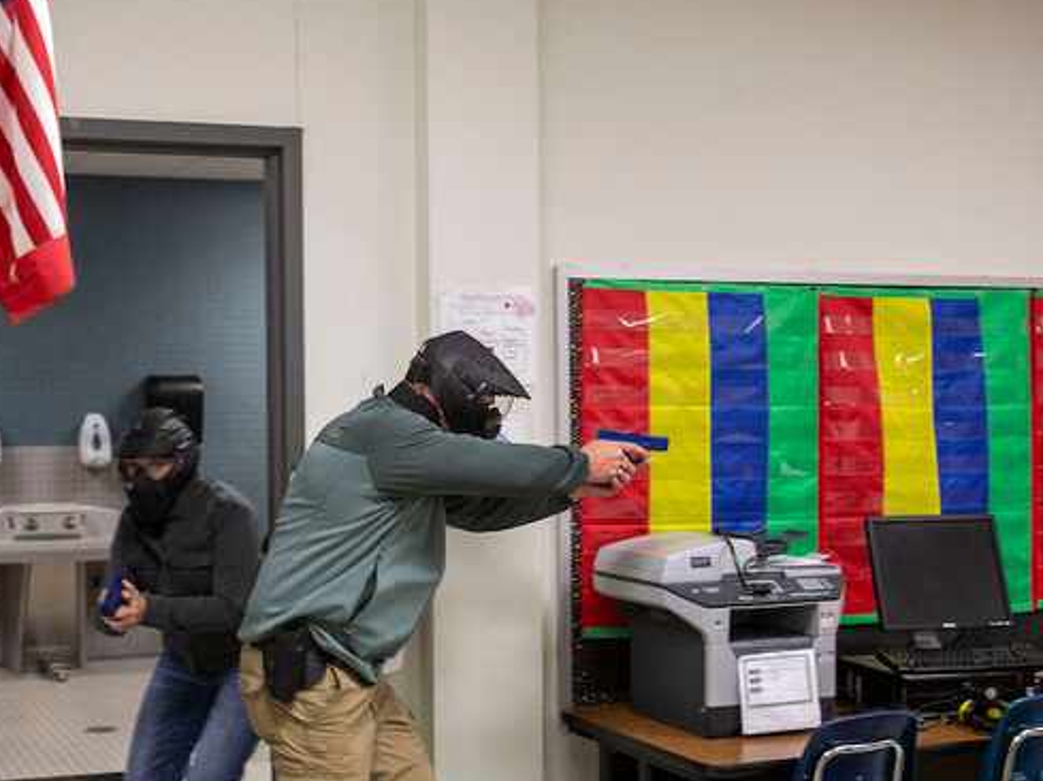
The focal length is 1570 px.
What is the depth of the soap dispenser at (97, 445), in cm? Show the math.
Edge pixels: (94, 412), (95, 470)
True size ≈ 31.4 cm
Size in pixels = √((95 − 94)² + (470 − 412)²) = 58 px
Distance from the camera = focal length × true size / size in pixels = 1570 × 31.4 / 58 = 850.0 cm
